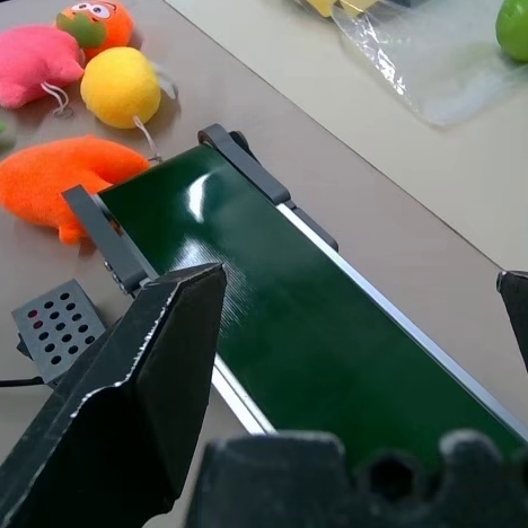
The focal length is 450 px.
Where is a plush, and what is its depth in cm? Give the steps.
Position in the image: (28, 183)
Opposite edges: (24, 219), (98, 138)
Apparent size = sqrt((98 - 24)**2 + (219 - 138)**2) = 110 px
Physical size ~ 8.1 cm
Depth = focal length * physical size / apparent size = 450 * 8.1 / 110 = 33.1 cm
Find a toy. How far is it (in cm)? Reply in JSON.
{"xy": [102, 23], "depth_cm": 45.8}
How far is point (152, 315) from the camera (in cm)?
6.8
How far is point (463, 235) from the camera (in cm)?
34.0
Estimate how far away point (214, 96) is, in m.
0.454
